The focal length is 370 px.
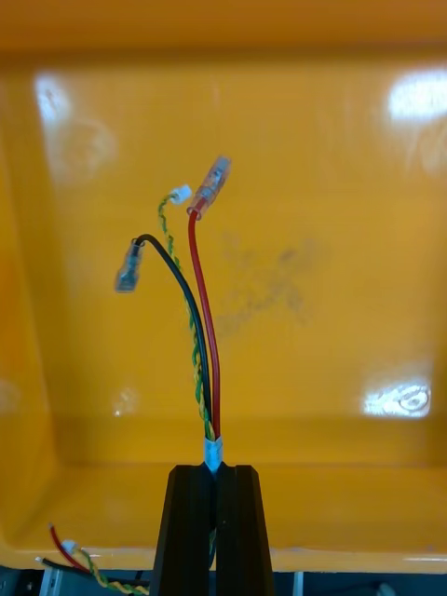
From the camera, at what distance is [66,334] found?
240 millimetres

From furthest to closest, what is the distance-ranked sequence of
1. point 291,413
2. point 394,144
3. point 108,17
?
point 291,413
point 394,144
point 108,17

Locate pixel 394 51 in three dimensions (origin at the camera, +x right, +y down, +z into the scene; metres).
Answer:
(0.092, -0.127, 0.187)

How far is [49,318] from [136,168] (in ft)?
0.361

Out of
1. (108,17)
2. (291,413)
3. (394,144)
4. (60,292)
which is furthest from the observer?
(291,413)

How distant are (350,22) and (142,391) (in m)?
0.241

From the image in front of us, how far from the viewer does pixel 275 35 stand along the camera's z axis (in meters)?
0.182

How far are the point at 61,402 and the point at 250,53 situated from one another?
0.246 metres

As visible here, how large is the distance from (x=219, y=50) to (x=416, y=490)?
0.988ft

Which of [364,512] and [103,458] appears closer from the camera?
[364,512]

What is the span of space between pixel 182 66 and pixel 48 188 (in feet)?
0.328

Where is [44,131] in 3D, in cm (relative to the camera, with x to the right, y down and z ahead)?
(-9.5, -9.2, 20.2)

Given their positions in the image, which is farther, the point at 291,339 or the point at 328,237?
the point at 291,339

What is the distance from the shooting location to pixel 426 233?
21.6cm

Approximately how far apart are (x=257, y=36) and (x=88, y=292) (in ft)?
0.557

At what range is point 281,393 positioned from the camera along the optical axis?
0.251m

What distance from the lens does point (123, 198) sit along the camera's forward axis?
212 mm

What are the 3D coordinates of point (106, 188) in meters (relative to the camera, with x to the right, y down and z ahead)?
(-0.063, -0.063, 0.211)

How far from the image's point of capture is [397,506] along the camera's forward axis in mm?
240

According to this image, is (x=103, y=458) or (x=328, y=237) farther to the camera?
(x=103, y=458)

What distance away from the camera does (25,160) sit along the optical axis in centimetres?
20.6

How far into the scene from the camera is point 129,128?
201mm

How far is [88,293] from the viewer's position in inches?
9.08
